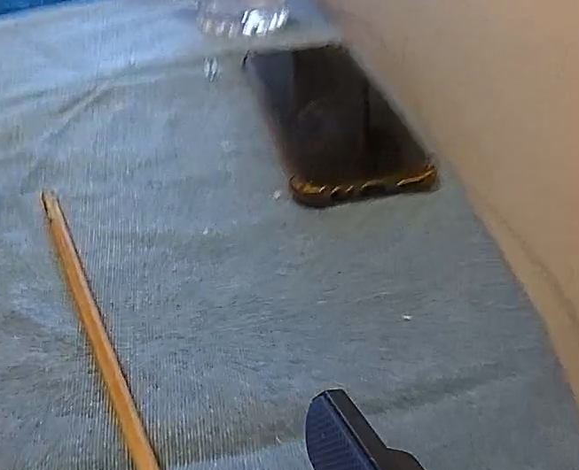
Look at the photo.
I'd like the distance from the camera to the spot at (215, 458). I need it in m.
Somewhere near 0.170 meters.

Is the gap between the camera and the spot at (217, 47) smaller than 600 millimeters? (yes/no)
Yes

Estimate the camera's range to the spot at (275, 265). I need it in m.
The camera is 0.238 meters from the spot at (275, 265).

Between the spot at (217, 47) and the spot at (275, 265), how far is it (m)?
I get 0.233 meters.

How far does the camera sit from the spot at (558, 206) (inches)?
The spot at (558, 206) sits about 14.0 inches away.

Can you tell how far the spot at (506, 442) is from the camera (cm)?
It's roughly 17.9 centimeters from the lens.

